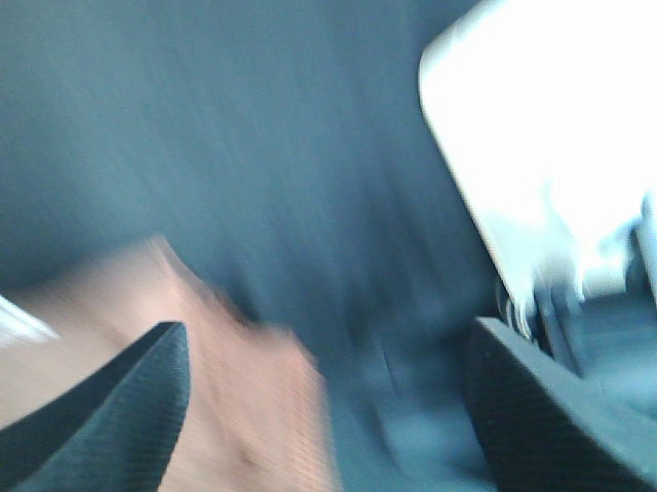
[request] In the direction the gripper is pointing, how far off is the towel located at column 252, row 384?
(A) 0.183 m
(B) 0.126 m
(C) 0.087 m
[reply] (B)
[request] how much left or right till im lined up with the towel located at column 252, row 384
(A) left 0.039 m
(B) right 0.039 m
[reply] (A)
